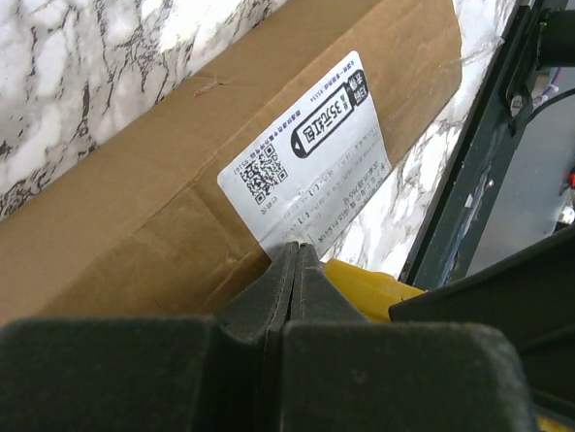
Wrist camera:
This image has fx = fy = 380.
Question: If the photo were rotated 360 degrees, which side would the box at <137, 233> end up on, left or right?
Answer: left

Question: To move the box at <137, 233> farther from the middle of the picture, which way would it have to go, right or left?
Answer: left

